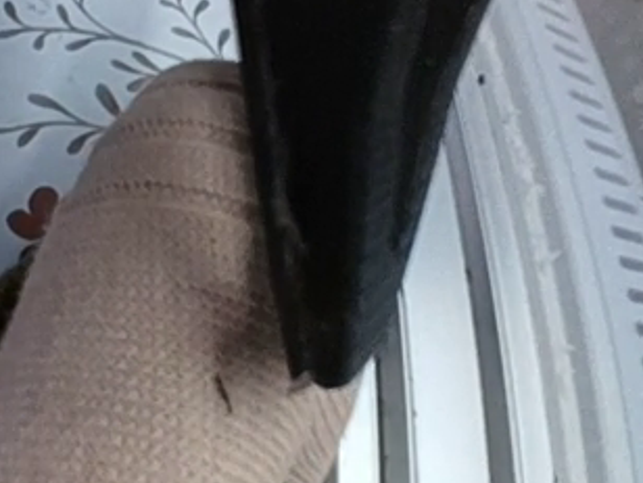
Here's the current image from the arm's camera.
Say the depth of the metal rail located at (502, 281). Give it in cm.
About 18.2 cm.
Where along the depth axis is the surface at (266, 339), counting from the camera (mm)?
Close to 83 mm.
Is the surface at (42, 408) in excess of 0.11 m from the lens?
Nope.
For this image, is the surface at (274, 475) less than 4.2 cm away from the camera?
Nope.
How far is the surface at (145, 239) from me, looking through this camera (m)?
0.084 m.
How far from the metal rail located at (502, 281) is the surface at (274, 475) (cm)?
11.6 cm
